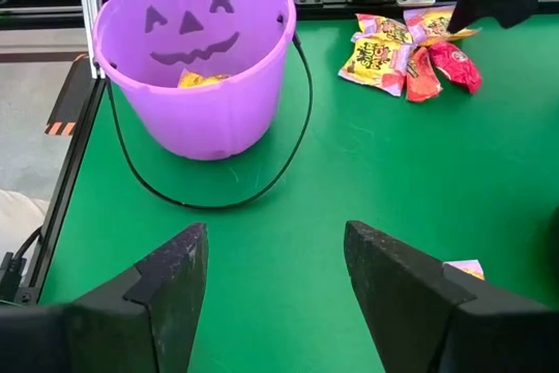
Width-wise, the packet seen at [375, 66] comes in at 66 mm.
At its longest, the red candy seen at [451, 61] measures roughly 75 mm.
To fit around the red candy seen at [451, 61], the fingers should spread 34 mm.
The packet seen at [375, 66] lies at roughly 407 mm from the camera.
